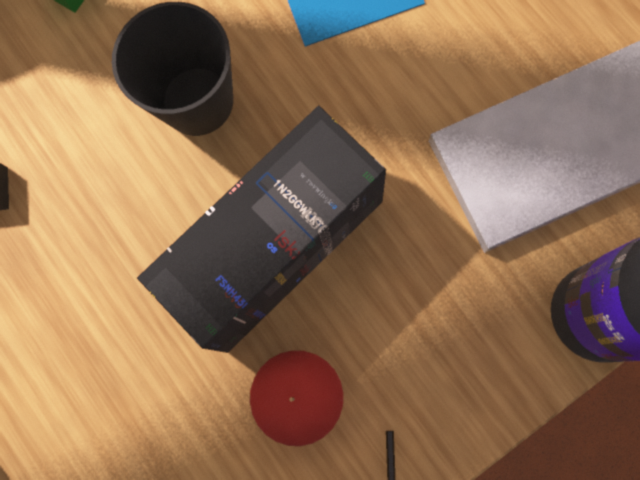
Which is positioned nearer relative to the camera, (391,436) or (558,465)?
(391,436)

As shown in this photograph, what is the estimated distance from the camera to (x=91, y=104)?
61.0cm

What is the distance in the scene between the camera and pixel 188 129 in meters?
0.571

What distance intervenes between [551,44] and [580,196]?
0.137 meters

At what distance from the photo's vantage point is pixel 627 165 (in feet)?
1.813

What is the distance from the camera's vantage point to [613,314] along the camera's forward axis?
42.3 centimetres

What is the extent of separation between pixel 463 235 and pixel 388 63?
0.158 metres

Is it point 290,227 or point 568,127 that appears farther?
point 568,127

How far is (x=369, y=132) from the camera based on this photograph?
59.1 centimetres

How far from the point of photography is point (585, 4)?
0.601 metres

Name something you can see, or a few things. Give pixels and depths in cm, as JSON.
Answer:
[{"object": "box", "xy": [267, 233], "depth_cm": 48.2}]

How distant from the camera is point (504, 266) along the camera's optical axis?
56.4cm

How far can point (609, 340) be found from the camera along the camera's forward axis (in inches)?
17.87

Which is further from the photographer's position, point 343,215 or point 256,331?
point 256,331

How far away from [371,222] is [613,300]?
21.1 cm

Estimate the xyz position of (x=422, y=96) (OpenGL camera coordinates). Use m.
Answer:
(0.085, 0.119, -0.594)

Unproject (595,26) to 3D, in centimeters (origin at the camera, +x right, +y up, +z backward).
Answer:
(22.9, 17.7, -59.7)

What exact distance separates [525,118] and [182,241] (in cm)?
28.3
